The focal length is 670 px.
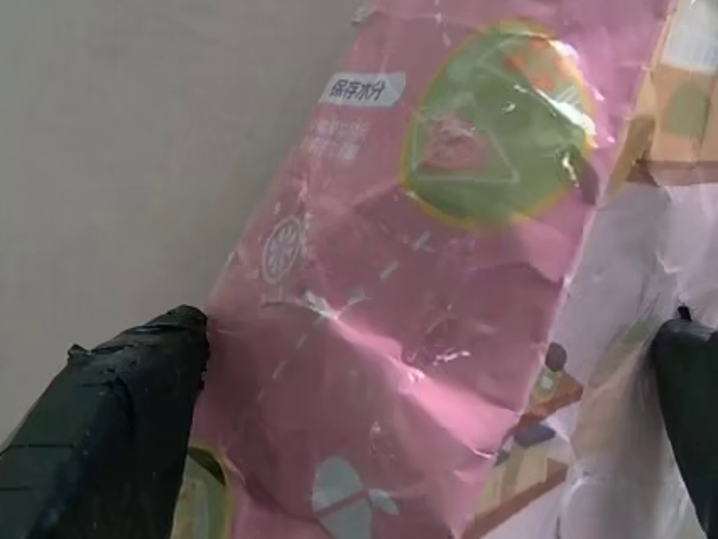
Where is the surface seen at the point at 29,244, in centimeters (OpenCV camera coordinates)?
(-7.7, -0.6, 15.5)

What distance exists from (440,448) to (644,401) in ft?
0.140

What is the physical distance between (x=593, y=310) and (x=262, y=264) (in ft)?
0.151

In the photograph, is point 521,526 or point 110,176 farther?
point 110,176

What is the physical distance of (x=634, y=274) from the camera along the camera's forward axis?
0.290 feet

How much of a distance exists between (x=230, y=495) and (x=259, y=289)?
0.095ft

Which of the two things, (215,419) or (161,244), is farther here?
(161,244)

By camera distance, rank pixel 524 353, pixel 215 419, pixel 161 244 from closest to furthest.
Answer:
1. pixel 524 353
2. pixel 215 419
3. pixel 161 244

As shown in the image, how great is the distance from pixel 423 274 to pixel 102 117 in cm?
11.2

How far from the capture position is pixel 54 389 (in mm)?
72

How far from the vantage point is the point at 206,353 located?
10.1 cm

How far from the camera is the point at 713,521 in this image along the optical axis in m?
0.082

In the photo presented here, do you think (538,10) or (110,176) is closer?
(538,10)

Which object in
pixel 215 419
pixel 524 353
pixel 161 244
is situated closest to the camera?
pixel 524 353

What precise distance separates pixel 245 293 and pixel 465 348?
38 millimetres

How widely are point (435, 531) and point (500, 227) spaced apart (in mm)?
34

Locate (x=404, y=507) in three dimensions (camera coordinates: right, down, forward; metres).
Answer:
(0.005, 0.025, 0.070)

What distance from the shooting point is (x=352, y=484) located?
7.5 centimetres

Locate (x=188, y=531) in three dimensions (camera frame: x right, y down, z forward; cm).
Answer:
(-2.4, 3.8, 9.4)

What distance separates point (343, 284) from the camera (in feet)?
0.278

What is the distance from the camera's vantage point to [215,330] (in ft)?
0.335

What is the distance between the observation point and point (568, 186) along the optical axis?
0.242 ft

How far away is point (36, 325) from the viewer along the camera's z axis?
14.9cm
